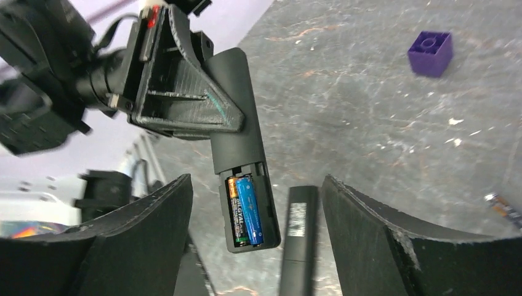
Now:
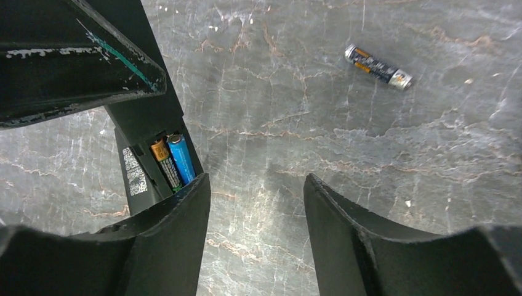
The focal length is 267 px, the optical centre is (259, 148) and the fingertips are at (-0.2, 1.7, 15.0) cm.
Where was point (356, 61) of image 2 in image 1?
[495, 205]
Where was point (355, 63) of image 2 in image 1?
[493, 206]
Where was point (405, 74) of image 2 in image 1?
out of view
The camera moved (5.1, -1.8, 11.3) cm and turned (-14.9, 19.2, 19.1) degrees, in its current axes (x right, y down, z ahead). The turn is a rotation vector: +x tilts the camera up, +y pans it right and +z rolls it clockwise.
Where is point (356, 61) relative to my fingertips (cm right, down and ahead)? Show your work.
Match in image 1: (495, 205)
Lens distortion: small
With the camera's turn undone = (495, 205) rotated by (14.9, -19.2, -19.1) degrees = (365, 79)
Shift in y = 79 - 61 = 18 px
Pixels from centre = 79 - 148 = -69 px
Depth = (focal length * move down - pixels from centre * move ahead) / shift = (267 * (-1.8) - (-69) * 11.3) / 18 = (-480.6 - (-779.7)) / 18 = 299.1 / 18 = 16.6 cm
Right of the camera = (x - centre x) * depth / focal length = (356 - 259) * 16.6 / 267 = 6.0 cm
Down from the camera = (y - centre y) * depth / focal length = (61 - 148) * 16.6 / 267 = -5.4 cm
From the fingertips = (right, down, depth) - fingertips = (6.0, -5.4, 16.6) - (-0.2, 1.7, 15.0) = (6.2, -7.1, 1.6) cm
Would closing now pinch that exact spot? no
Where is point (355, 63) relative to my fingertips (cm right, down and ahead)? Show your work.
Match in image 1: (493, 206)
Lens distortion: small
With the camera's turn undone = (493, 206) rotated by (14.9, -19.2, -19.1) degrees = (364, 80)
Shift in y = 80 - 63 = 17 px
Pixels from centre = 80 - 148 = -68 px
Depth = (focal length * move down - pixels from centre * move ahead) / shift = (267 * (-1.8) - (-68) * 11.3) / 17 = (-480.6 - (-768.4)) / 17 = 287.8 / 17 = 16.9 cm
Right of the camera = (x - centre x) * depth / focal length = (355 - 259) * 16.9 / 267 = 6.1 cm
Down from the camera = (y - centre y) * depth / focal length = (63 - 148) * 16.9 / 267 = -5.4 cm
From the fingertips = (right, down, depth) - fingertips = (6.1, -5.4, 16.9) - (-0.2, 1.7, 15.0) = (6.3, -7.1, 1.9) cm
Would closing now pinch that exact spot? no
